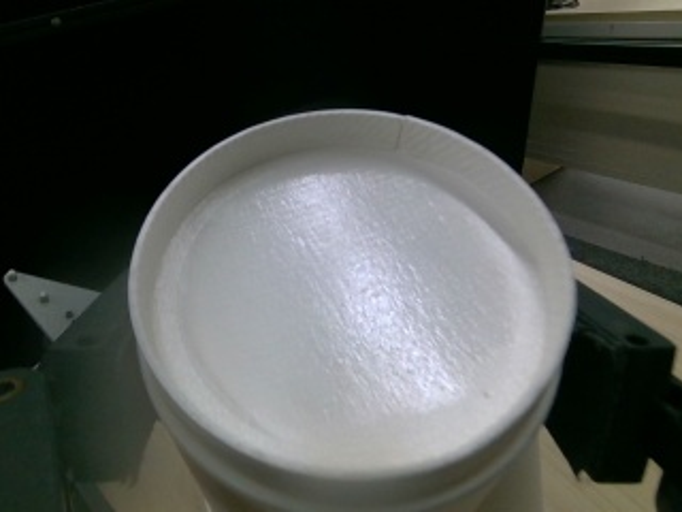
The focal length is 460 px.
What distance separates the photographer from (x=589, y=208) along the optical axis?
2024mm

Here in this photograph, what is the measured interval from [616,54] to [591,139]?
285 mm

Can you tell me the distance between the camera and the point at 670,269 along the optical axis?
169.6 cm

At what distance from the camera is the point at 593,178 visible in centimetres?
220.5

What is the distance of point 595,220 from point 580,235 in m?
0.119

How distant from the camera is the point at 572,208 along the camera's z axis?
6.713 ft

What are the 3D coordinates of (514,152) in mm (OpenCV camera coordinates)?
(498, -300, 1388)

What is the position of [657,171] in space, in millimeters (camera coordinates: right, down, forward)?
(997, -268, 1558)

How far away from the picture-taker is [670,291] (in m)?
1.615

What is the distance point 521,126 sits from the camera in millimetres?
1359

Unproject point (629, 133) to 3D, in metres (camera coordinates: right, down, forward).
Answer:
(0.918, -0.393, 1.564)

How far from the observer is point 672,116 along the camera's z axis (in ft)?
4.782

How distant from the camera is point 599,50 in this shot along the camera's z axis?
4.894 ft

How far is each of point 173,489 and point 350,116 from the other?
43.5 centimetres

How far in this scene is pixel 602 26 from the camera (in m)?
1.517
